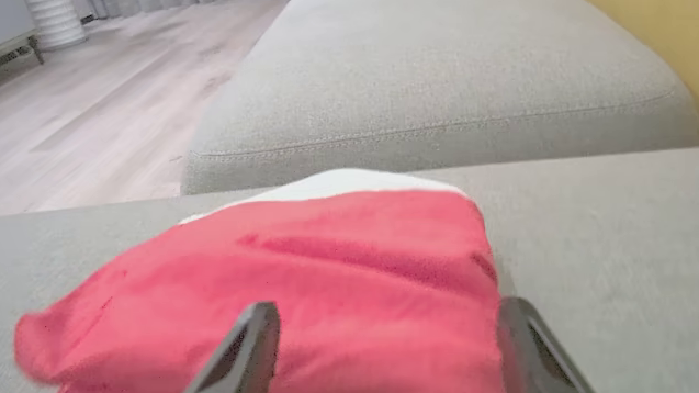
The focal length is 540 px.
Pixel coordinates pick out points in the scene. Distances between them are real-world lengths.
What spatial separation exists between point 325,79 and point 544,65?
0.239m

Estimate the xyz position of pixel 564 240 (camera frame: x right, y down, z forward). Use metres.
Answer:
(0.109, 0.022, 0.268)

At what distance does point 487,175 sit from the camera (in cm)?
35.8

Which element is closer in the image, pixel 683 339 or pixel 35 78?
pixel 683 339

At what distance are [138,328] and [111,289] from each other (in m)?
0.052

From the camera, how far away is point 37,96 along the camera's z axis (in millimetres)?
2371

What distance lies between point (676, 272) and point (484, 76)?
380 millimetres

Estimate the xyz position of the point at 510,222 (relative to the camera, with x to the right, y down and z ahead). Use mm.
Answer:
(88, 14, 292)

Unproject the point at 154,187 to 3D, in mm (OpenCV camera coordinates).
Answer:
(-478, -20, 1370)

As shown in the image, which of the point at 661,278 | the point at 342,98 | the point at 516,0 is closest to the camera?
the point at 661,278

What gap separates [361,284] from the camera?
0.184 meters

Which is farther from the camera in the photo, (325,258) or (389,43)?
(389,43)

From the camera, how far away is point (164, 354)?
156mm

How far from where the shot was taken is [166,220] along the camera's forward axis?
374 mm

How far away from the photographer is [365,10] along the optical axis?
87.0 centimetres

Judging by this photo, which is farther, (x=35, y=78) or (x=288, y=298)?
(x=35, y=78)

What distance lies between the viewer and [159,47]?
2793mm

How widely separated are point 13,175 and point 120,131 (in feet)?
1.074

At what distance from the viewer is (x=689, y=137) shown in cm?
53.2

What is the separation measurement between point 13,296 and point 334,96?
1.240 feet

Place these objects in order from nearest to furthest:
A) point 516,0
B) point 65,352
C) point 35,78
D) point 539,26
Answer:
point 65,352, point 539,26, point 516,0, point 35,78

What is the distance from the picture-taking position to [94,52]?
3015mm

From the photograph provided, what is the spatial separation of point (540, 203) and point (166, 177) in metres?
1.237
